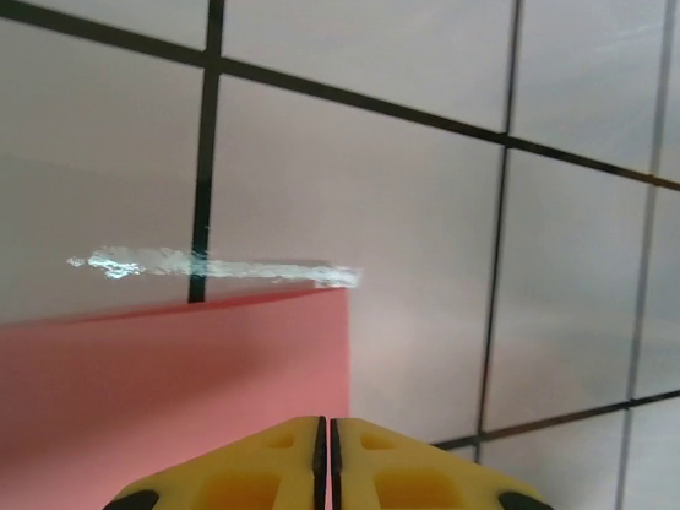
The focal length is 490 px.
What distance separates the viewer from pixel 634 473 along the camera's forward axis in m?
0.227

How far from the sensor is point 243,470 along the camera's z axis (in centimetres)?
7.0

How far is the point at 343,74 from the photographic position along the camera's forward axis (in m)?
0.125

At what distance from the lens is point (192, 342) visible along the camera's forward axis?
107 mm

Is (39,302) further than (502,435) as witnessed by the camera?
No

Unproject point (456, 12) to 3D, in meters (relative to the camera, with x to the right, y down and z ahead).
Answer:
(0.034, -0.072, 0.145)

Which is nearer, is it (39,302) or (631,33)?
(39,302)

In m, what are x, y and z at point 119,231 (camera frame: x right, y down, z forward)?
(-0.045, -0.005, 0.097)

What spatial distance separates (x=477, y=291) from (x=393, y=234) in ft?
0.130

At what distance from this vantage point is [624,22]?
19.6 cm

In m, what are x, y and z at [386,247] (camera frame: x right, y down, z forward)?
(0.013, -0.002, 0.136)

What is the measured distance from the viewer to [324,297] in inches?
4.96

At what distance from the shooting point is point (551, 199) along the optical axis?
0.582 ft

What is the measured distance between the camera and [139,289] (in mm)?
100

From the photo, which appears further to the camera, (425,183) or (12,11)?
(425,183)

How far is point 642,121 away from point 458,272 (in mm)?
123

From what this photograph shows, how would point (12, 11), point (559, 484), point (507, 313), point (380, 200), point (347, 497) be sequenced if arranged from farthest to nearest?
1. point (559, 484)
2. point (507, 313)
3. point (380, 200)
4. point (12, 11)
5. point (347, 497)

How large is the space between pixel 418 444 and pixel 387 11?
0.110m

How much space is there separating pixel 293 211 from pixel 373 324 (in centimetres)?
4.0

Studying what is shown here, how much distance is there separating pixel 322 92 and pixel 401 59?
0.028 meters

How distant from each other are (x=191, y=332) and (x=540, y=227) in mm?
128

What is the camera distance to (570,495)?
0.198 metres

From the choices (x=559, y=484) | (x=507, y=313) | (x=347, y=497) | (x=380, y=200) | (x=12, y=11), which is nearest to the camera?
(x=347, y=497)
